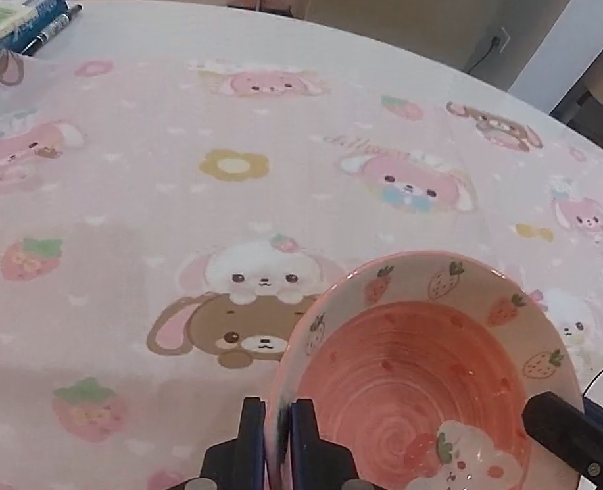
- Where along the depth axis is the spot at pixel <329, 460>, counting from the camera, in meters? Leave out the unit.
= 0.083
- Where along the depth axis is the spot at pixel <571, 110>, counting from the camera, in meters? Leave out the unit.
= 1.660
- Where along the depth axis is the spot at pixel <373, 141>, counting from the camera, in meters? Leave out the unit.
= 0.246
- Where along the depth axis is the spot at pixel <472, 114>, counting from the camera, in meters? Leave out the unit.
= 0.293
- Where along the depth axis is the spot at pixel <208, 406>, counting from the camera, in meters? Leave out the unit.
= 0.149
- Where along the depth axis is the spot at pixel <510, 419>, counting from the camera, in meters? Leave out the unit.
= 0.142
